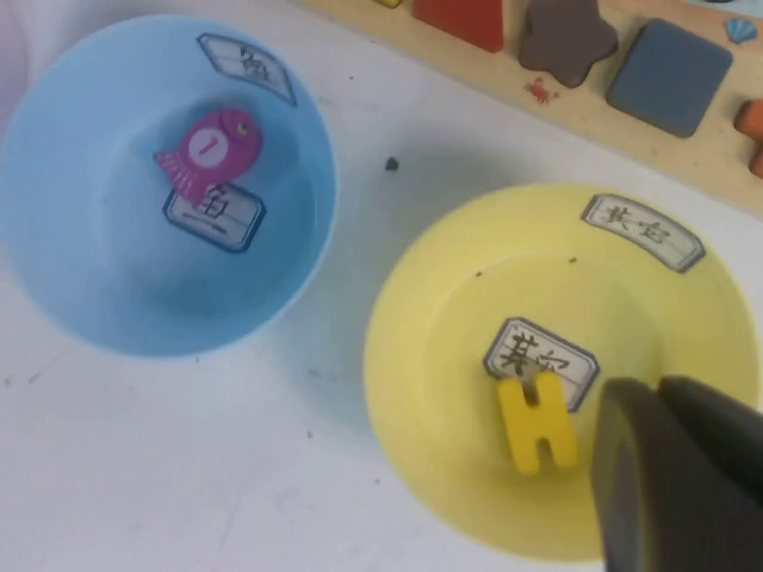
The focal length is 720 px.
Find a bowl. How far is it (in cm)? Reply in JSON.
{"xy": [416, 297], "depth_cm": 24.6}
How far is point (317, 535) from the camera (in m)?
0.274
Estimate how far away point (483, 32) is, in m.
0.263
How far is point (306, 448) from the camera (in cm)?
27.7
